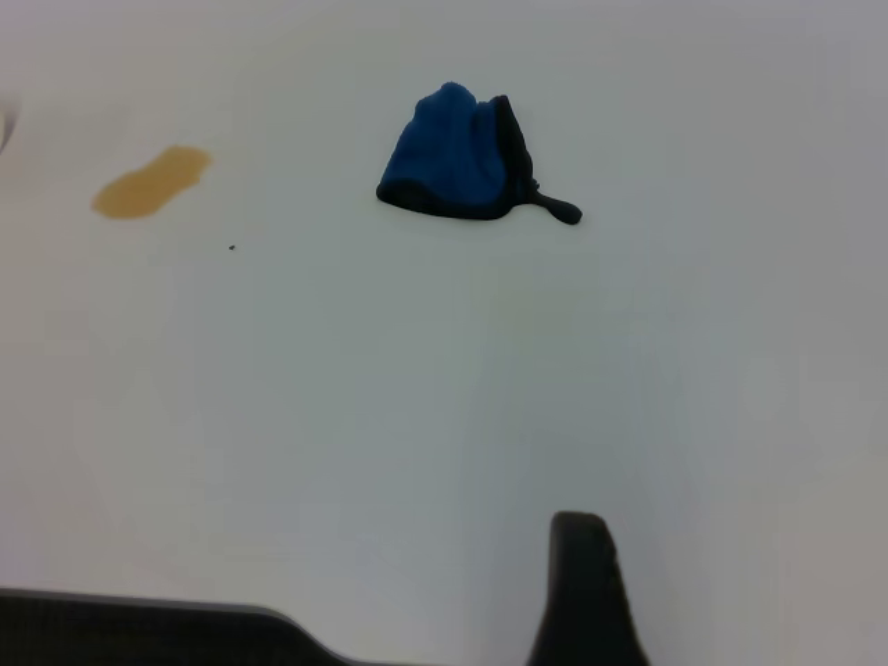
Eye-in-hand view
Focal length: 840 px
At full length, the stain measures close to 9.0 centimetres.
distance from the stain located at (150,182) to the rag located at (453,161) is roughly 22.6 centimetres
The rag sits 62.3 centimetres from the camera.
